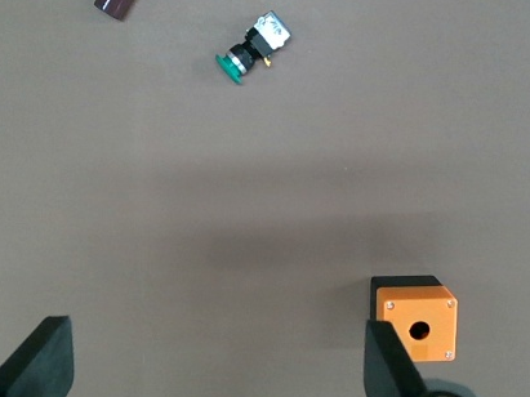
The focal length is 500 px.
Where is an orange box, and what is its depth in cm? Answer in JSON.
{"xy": [421, 307], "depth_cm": 52.1}
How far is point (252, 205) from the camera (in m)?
0.57
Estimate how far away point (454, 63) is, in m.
0.54
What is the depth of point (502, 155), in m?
0.56
